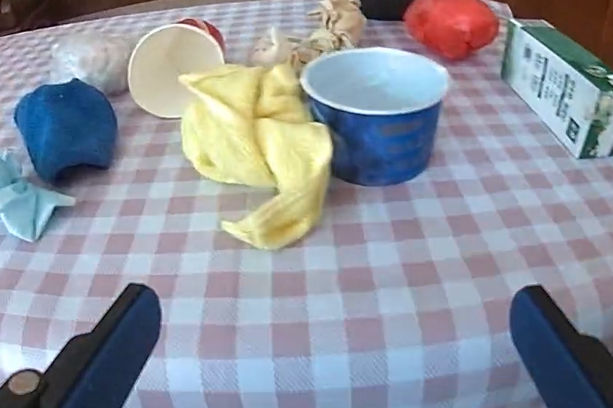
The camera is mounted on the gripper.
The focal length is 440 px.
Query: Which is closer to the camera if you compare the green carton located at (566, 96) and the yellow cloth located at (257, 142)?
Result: yellow cloth
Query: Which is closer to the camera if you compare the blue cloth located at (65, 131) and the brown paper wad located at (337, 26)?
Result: blue cloth
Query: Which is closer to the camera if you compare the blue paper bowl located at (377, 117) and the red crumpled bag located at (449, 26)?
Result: blue paper bowl
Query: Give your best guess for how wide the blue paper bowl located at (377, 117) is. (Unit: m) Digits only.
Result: 0.07
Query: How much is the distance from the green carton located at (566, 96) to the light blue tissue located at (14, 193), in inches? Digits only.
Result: 13
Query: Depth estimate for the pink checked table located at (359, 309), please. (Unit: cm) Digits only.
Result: 17
